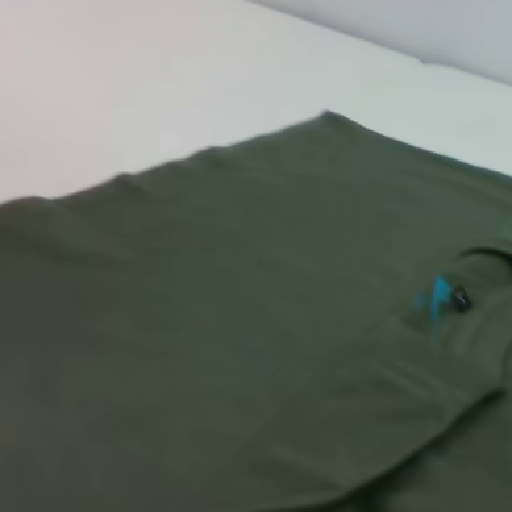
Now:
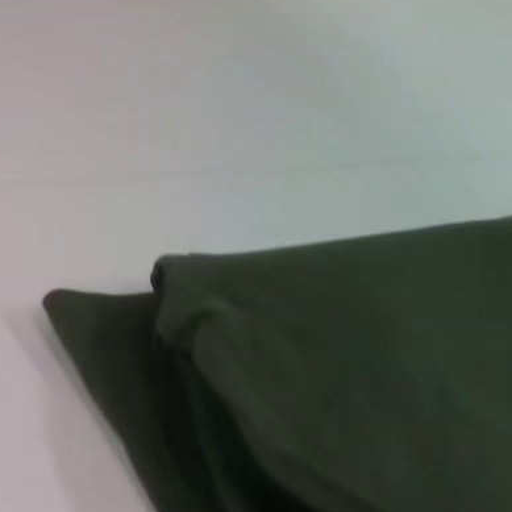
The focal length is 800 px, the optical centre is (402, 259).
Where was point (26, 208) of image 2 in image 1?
out of view
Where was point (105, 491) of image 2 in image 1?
out of view
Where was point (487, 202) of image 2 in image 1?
[80, 174]
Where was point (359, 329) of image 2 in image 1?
out of view
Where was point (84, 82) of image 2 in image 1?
out of view
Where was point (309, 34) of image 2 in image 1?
out of view
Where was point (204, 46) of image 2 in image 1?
out of view
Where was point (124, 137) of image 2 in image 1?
out of view
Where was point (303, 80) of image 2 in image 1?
out of view
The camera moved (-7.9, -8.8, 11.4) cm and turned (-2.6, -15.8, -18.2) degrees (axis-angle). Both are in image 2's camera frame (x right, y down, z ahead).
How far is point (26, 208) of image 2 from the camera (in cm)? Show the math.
In image 1: out of view, so can't triangulate
Depth by eye ≈ 32.7 cm
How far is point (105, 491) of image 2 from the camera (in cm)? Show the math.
In image 1: out of view, so can't triangulate
Depth by eye ≈ 23.7 cm
